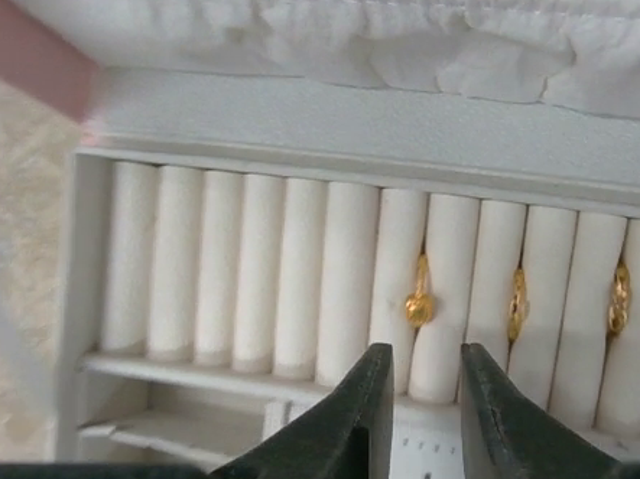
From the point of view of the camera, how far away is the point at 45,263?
0.297 metres

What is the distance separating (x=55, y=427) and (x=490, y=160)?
0.475 feet

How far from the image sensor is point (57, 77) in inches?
7.02

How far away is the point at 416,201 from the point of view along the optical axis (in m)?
0.175

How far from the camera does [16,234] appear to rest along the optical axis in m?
0.302

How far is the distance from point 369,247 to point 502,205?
0.039m

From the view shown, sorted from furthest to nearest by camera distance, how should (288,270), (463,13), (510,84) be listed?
1. (288,270)
2. (510,84)
3. (463,13)

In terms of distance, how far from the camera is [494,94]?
151 millimetres

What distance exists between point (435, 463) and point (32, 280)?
0.685 ft

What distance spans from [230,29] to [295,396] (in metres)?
0.096

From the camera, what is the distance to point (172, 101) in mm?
184

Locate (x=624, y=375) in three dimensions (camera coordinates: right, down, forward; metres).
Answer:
(0.082, 0.036, 0.155)

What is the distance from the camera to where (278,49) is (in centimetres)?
14.8

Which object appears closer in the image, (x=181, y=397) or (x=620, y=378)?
(x=620, y=378)

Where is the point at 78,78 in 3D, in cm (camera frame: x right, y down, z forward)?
(-6.3, -4.2, 18.5)

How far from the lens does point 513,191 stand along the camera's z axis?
0.159 m

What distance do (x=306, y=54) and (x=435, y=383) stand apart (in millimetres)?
92

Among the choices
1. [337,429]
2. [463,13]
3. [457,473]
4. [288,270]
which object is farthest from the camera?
[288,270]

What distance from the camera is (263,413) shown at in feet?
0.632

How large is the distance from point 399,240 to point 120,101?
0.282ft

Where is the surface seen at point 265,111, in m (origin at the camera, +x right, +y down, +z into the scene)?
(-0.014, -0.034, 0.175)

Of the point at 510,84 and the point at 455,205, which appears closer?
the point at 510,84

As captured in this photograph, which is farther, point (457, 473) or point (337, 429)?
point (457, 473)
